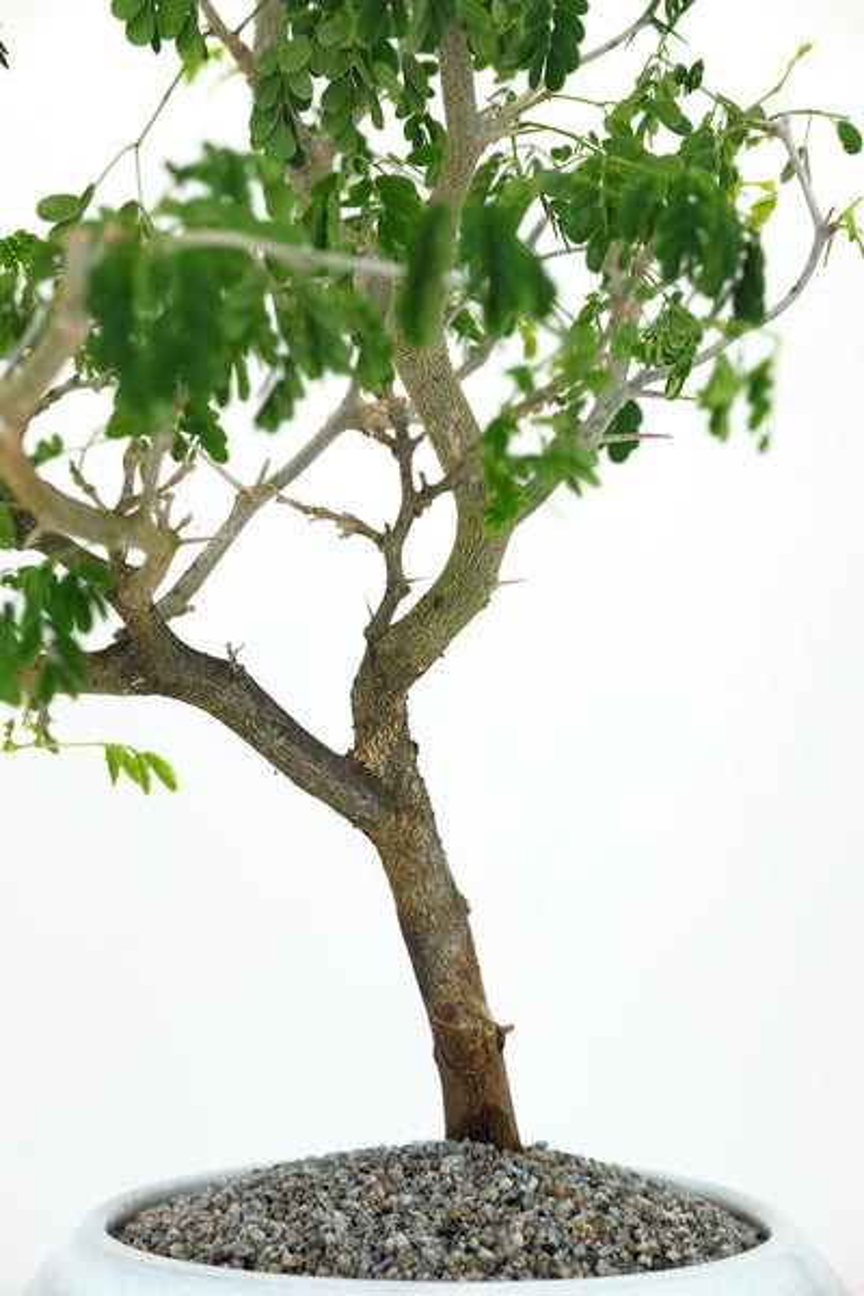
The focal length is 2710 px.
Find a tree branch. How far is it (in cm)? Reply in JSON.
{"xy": [236, 713], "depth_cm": 88.1}
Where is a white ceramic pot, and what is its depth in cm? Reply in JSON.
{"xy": [180, 1275], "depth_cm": 77.8}
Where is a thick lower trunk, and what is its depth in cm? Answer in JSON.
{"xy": [437, 938], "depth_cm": 91.6}
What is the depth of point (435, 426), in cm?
85.8
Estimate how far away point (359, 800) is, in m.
0.897
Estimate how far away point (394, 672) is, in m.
0.893
